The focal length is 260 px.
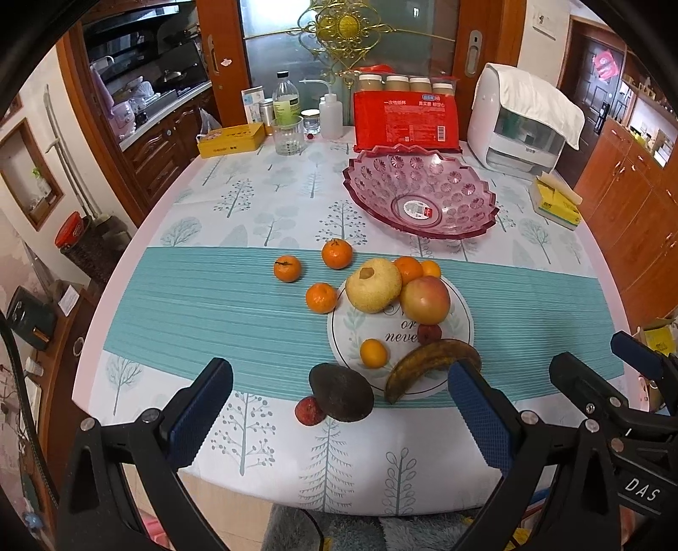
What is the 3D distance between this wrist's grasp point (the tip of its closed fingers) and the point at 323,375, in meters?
0.151

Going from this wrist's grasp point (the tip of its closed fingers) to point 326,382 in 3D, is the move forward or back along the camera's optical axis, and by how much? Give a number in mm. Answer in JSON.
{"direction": "forward", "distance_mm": 129}

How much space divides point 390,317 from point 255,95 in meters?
0.741

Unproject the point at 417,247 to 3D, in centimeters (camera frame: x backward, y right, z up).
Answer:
(-41.5, 13.2, 6.6)

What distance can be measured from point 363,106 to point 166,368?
2.114 ft

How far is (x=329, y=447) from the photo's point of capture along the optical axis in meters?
0.259

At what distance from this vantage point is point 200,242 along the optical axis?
1.422 ft

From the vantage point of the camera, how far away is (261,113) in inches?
24.01

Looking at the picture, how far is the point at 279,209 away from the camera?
0.471 m

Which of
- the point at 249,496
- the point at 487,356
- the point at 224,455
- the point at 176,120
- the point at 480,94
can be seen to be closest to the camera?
the point at 249,496

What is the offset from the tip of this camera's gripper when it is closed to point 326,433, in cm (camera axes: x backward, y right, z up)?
(-13.8, -1.3, -13.4)

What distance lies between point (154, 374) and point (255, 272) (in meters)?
0.227

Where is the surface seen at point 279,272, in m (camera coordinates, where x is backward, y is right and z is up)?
(-0.360, -0.081, 0.021)

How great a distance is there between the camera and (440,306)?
0.294 meters

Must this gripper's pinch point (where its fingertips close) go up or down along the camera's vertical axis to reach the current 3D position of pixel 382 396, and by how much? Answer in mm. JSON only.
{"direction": "down", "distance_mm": 96}

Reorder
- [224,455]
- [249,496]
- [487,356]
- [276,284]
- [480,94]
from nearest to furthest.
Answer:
[249,496]
[224,455]
[487,356]
[276,284]
[480,94]

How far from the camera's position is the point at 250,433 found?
266 millimetres

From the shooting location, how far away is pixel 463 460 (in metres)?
0.238

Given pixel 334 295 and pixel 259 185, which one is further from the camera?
pixel 259 185

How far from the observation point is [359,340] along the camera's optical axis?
33.1 cm

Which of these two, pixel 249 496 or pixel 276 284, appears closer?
pixel 249 496

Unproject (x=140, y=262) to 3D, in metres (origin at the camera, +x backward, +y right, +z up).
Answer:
(-0.414, -0.396, 0.049)

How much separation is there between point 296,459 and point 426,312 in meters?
0.232

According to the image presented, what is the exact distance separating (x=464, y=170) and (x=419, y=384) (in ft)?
1.372

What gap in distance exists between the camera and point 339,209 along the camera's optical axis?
18.37 inches

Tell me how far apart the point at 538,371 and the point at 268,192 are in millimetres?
589

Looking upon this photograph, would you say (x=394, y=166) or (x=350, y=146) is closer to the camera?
(x=394, y=166)
